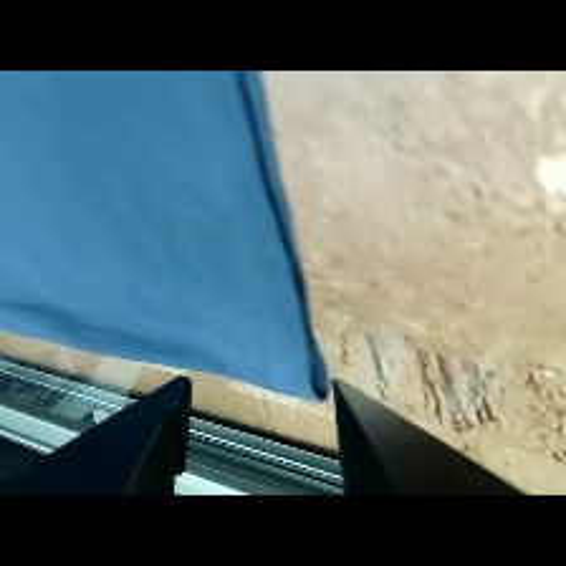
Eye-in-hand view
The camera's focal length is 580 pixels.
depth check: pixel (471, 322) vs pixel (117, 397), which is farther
Pixel (117, 397)
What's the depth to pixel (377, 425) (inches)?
About 5.1 inches
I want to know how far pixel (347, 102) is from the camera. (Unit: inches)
About 6.3 inches
